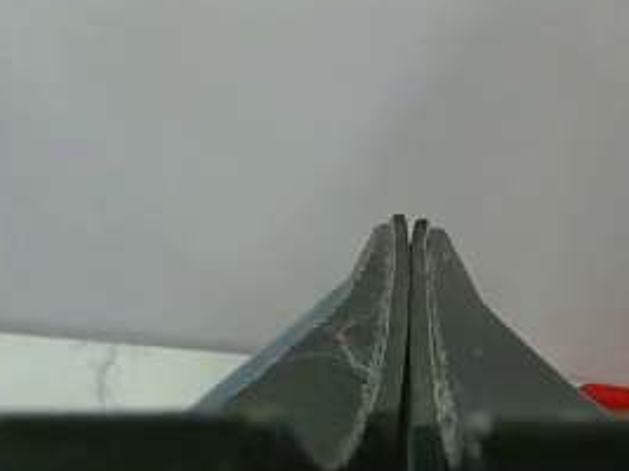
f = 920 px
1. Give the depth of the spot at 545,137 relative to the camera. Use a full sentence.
The range from the camera to the spot at 545,137 is 64.1 centimeters.
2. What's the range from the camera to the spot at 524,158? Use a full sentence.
The depth of the spot at 524,158 is 65.8 centimeters.
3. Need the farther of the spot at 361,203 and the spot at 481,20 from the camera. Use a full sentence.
When the spot at 361,203 and the spot at 481,20 are compared by camera distance, the farther is the spot at 361,203.
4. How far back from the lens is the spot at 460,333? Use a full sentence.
The distance from the camera to the spot at 460,333 comes out to 9.9 centimeters.
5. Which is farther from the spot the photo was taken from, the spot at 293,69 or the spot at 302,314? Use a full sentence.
For the spot at 293,69 versus the spot at 302,314, the deeper object is the spot at 302,314.
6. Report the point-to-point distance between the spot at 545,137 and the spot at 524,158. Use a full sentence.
A straight line from the spot at 545,137 to the spot at 524,158 would be 2.5 centimeters long.
